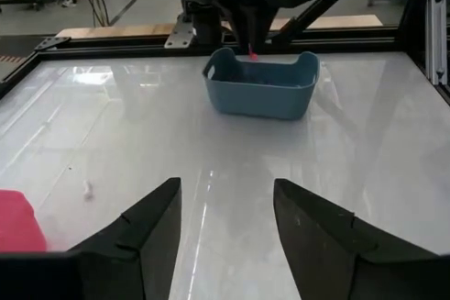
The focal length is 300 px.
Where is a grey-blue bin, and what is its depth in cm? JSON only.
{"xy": [255, 89], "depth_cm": 38.2}
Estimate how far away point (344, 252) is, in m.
0.063
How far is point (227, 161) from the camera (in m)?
0.366
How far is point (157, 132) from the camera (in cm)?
42.0
